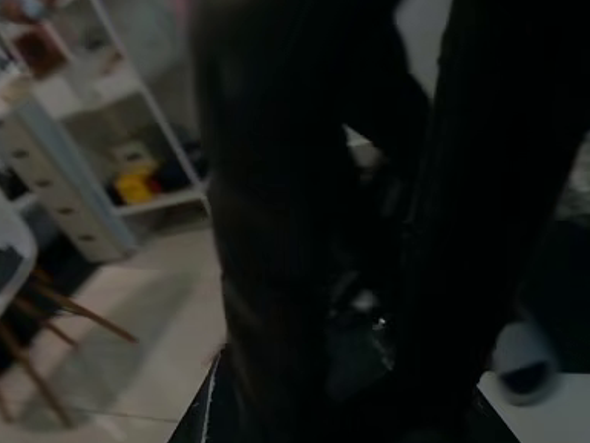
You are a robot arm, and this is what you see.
Operator: Distance from camera: which is greater, the spot at 216,371 or the spot at 304,19?
Robot: The spot at 216,371.
Operator: Can you tell me which is farther away, the spot at 497,425 or the spot at 258,118?
Robot: The spot at 497,425.
Operator: From the camera's point of view, is the spot at 503,436 more than 10 cm away? Answer yes or no.
Robot: No.
Operator: From the spot at 305,36, how far is the spot at 206,410? Round it.
Robot: 4 cm.
Operator: What's the 3D distance the spot at 503,436 to the spot at 258,118? Round it.
Robot: 5 cm.
Operator: Does the spot at 206,410 fall at a range of less than 15 cm from the camera? Answer yes or no.
Robot: Yes.
Operator: Give the depth of the spot at 305,36 relative to the camera. Round it.
Robot: 5 cm.
Operator: The spot at 216,371 to the spot at 497,425, how far? Round it.
Robot: 4 cm.
